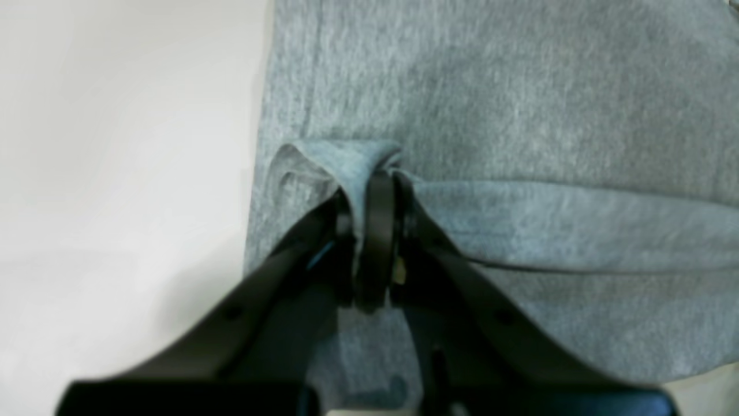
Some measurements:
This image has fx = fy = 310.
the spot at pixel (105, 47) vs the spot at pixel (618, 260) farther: the spot at pixel (618, 260)
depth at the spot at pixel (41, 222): 0.103 m
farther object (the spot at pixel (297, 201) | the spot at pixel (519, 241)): the spot at pixel (519, 241)
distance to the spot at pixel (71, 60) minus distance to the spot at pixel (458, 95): -0.041 m
